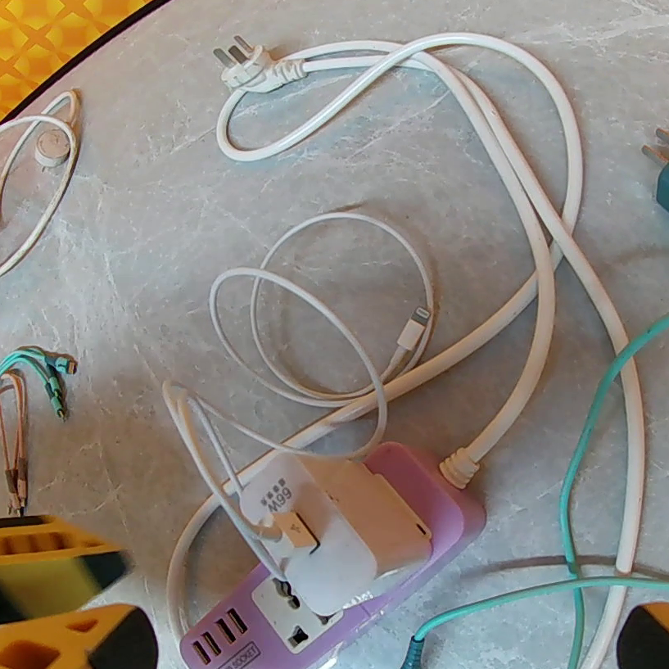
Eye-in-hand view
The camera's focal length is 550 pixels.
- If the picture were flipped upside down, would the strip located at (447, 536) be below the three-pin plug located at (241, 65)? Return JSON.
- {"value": "no"}
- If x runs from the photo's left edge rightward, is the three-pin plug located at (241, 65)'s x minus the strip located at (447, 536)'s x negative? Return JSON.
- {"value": "yes"}
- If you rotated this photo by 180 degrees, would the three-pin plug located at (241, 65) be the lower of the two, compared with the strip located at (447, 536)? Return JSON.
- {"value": "yes"}
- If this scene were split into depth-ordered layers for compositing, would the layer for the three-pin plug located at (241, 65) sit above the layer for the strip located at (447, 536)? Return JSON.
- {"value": "no"}
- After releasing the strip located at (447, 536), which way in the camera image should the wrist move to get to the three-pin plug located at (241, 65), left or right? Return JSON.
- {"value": "left"}
